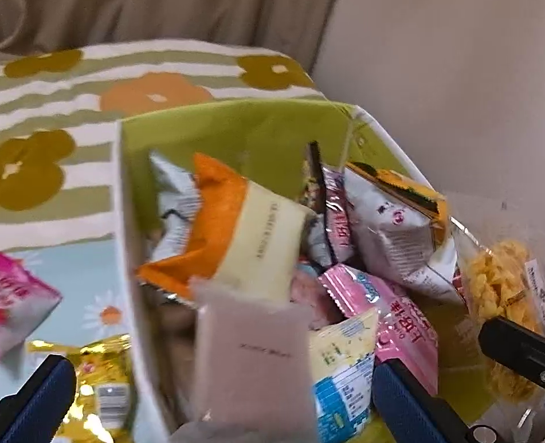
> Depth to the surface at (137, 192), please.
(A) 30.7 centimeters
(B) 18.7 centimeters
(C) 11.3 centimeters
A
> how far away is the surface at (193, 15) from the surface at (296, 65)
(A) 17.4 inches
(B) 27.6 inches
A
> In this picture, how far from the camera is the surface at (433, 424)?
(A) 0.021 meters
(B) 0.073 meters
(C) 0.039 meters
B
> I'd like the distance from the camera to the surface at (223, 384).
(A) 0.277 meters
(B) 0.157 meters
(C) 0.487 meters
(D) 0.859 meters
B
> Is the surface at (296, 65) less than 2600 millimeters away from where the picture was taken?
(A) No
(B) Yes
B
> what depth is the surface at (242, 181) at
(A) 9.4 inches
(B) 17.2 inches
A
